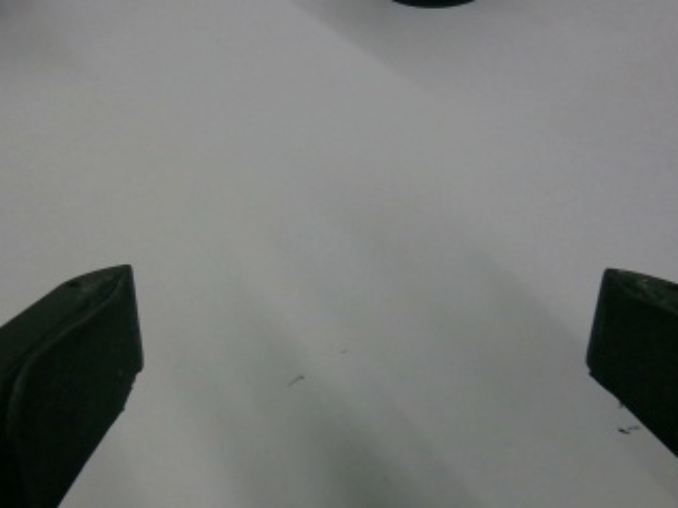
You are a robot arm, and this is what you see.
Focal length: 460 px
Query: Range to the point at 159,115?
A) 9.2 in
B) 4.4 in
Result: A) 9.2 in
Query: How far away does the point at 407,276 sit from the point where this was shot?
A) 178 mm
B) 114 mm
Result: A) 178 mm
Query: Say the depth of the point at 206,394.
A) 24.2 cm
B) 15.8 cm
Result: B) 15.8 cm
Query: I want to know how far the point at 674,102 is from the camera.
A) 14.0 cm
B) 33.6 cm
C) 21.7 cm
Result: C) 21.7 cm
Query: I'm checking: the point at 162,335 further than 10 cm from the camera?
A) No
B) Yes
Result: B) Yes
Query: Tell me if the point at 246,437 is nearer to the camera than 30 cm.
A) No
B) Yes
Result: B) Yes
